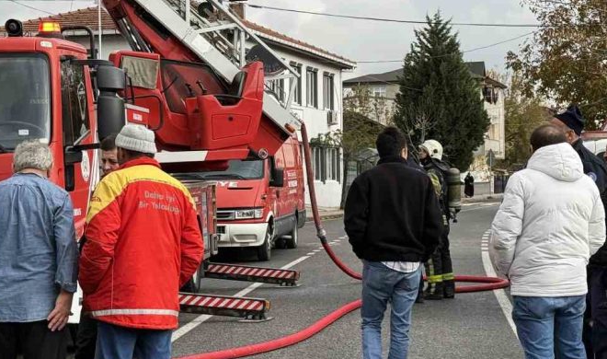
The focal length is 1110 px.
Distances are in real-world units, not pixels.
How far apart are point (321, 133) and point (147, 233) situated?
45.3 metres

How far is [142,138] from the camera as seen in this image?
555 centimetres

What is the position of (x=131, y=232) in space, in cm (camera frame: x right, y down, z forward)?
(-84, 26, 542)

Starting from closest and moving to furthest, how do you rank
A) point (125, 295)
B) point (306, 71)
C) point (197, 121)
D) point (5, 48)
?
point (125, 295) → point (5, 48) → point (197, 121) → point (306, 71)

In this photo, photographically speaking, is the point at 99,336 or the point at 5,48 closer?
the point at 99,336

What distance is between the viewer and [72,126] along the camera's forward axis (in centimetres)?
935

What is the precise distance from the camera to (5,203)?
560 centimetres

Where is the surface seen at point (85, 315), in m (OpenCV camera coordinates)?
(-1.16, 0.72, 5.90)

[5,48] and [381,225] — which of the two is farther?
[5,48]

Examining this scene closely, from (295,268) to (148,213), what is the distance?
12.7 m

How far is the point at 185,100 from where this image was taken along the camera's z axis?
42.9 feet

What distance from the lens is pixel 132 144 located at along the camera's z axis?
5.55 m

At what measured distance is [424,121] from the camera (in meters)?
61.3

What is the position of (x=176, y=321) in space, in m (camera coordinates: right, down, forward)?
(-0.66, 0.73, 5.69)

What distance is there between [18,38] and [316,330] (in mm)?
3778

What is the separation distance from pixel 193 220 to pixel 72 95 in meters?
4.10

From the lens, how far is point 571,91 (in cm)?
3148

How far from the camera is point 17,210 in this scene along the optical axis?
559cm

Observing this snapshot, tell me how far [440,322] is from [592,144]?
289 cm

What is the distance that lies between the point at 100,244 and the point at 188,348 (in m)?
4.65

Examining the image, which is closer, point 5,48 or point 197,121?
point 5,48

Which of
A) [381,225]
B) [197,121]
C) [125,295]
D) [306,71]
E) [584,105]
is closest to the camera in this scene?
[125,295]

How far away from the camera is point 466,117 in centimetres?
6632
